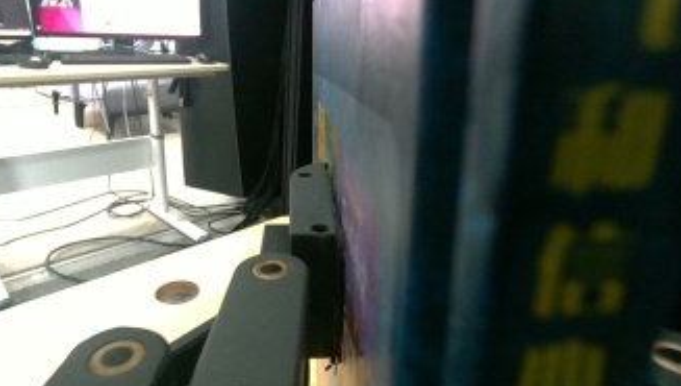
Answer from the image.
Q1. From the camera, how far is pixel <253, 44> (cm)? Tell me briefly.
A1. Seen from the camera, pixel <253, 44> lies at a depth of 168.8 centimeters.

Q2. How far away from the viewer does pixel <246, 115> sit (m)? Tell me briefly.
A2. In this image, the depth of pixel <246, 115> is roughly 1.786 meters.

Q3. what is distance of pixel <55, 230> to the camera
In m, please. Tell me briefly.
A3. Pixel <55, 230> lies at roughly 1.878 meters from the camera.

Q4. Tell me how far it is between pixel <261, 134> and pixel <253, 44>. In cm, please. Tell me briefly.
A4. Going straight from pixel <261, 134> to pixel <253, 44> covers 34.3 centimeters.

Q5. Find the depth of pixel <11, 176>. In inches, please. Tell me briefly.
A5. Seen from the camera, pixel <11, 176> lies at a depth of 63.4 inches.

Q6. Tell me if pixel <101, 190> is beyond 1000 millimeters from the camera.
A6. yes

